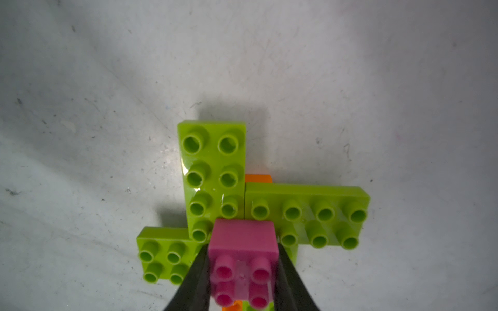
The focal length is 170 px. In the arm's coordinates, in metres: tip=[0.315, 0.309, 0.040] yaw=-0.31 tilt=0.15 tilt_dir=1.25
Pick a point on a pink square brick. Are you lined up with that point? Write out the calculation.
Pink square brick: pixel (244, 242)
Going straight down, the gripper lands at: (245, 255)
Offset right in the image: about -0.001 m
Offset up in the image: about 0.019 m
Image right, in the arm's axes = (cos(yaw), sin(yaw)) = (cos(-0.31), sin(-0.31)) = (0.952, -0.305)
Image up, in the arm's axes = (-sin(yaw), cos(yaw)) = (0.305, 0.952)
Move = offset right * image right + offset up * image up = -0.001 * (0.952, -0.305) + 0.019 * (0.305, 0.952) = (0.005, 0.018) m
Goal = tip + move = (0.315, 0.309) + (0.005, 0.018) = (0.320, 0.327) m
Distance to move = sqrt(0.005^2 + 0.018^2) = 0.019 m
Lined up (within 0.02 m)? 0.019 < 0.02, so yes
